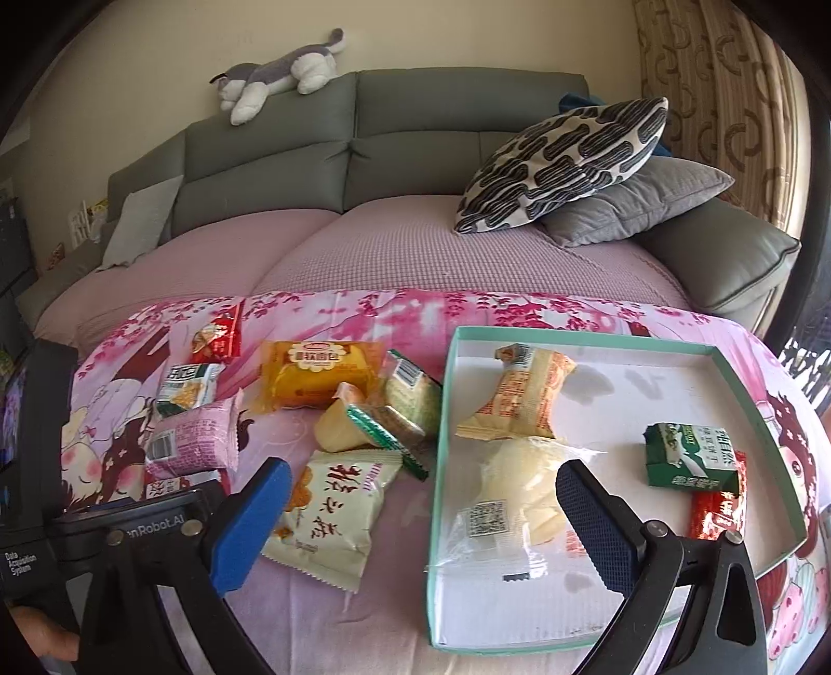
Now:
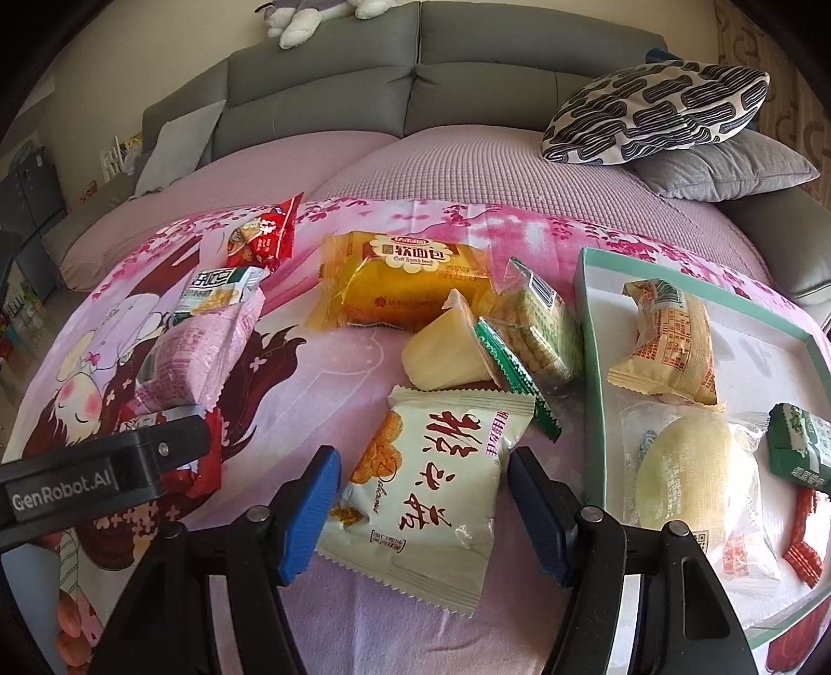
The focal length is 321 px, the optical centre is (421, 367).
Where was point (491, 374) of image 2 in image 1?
[367, 439]
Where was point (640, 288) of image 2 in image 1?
[504, 353]
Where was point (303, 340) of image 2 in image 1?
[252, 421]
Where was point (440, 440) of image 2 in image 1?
[335, 483]
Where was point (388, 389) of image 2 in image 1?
[310, 452]
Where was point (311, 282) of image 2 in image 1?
[255, 375]
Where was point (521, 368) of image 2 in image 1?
[386, 433]
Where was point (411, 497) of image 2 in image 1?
[317, 518]
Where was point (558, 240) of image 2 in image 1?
[449, 317]
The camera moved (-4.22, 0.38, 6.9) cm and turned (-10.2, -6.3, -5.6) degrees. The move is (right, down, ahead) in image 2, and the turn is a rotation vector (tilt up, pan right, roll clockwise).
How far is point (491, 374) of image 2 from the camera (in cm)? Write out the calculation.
Same point in image 1: (367, 439)
Lens distortion: small
With the camera's turn undone = (367, 439) rotated by (10.2, 6.3, 5.6) degrees = (400, 377)
Disparity in x = 400 - 491 = -91 px
Pixels from centre = 400 - 421 = -21 px
Depth = (focal length * move right - pixels from centre * move ahead) / disparity = (321 * (-4.22) - (-21) * 6.9) / (-91) = (-1354.62 - (-144.9)) / (-91) = -1209.72 / (-91) = 13.3 cm
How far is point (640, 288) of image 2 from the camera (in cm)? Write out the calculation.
Same point in image 1: (504, 353)
Lens distortion: too large to triangulate
Estimated depth ≈ 15.9 cm
